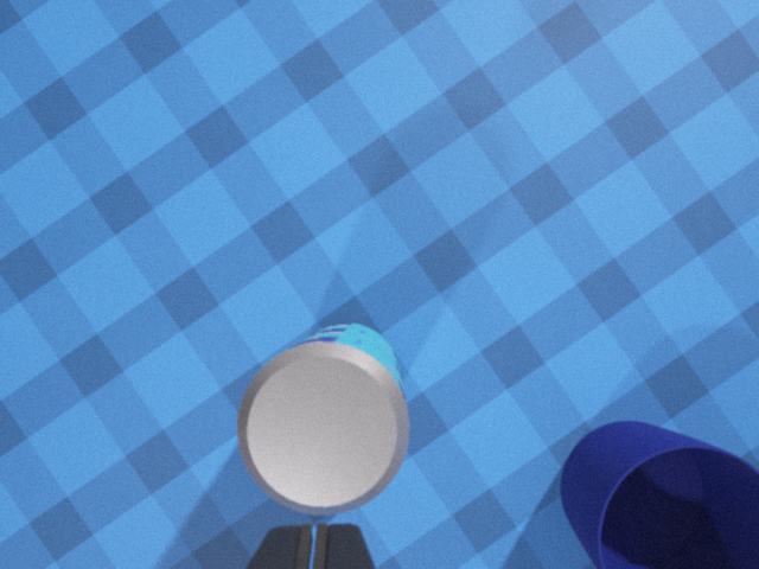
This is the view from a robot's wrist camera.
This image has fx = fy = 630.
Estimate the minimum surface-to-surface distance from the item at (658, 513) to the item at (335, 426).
0.090 meters
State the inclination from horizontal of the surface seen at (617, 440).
87 degrees
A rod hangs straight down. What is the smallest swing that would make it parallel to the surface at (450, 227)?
90 degrees
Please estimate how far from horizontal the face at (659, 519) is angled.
0 degrees
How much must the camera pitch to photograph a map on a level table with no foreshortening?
1 degree
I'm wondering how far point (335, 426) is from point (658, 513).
0.211 meters
